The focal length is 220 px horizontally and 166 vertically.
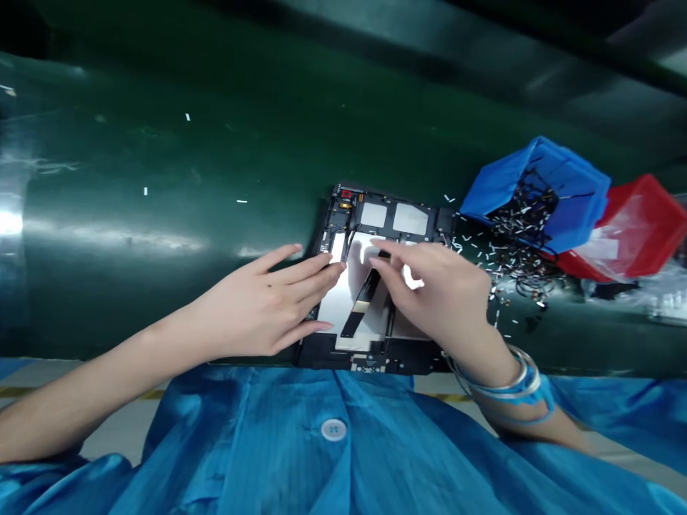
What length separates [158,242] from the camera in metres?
0.187

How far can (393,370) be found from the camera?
9.41 inches

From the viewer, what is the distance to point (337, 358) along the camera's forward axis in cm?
21.8

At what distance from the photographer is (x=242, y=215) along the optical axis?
21.7 centimetres

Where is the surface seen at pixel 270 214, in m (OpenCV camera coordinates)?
(-0.079, -0.061, 0.230)

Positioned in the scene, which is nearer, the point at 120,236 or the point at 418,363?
the point at 120,236

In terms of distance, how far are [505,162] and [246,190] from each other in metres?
0.306

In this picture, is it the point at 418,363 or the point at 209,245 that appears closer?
the point at 209,245

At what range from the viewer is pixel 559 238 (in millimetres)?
312

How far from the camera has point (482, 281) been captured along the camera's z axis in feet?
0.600

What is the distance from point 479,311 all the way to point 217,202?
26.3 cm

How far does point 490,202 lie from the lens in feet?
0.904

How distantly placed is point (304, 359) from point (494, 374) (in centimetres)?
15.5

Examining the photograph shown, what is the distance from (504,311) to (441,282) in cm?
23.2

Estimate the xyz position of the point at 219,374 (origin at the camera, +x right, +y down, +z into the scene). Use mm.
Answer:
(-164, 207, 273)

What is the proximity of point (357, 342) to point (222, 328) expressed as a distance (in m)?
0.139

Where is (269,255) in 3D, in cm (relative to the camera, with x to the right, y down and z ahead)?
(-5.5, -0.2, 16.0)

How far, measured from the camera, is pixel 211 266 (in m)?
0.204

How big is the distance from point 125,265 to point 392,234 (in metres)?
0.268

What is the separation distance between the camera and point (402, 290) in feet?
0.648
